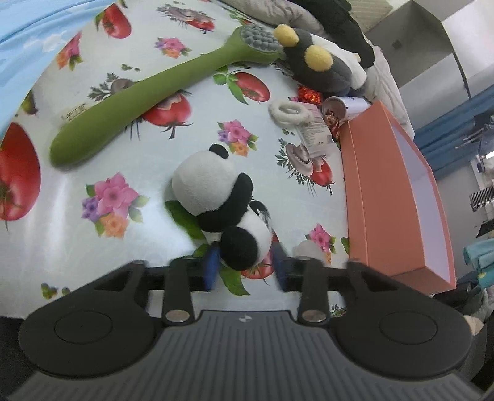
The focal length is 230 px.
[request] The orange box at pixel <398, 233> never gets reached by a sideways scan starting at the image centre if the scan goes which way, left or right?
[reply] left
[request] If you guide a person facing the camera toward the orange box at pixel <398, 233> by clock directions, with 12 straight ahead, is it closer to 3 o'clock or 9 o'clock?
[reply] 9 o'clock
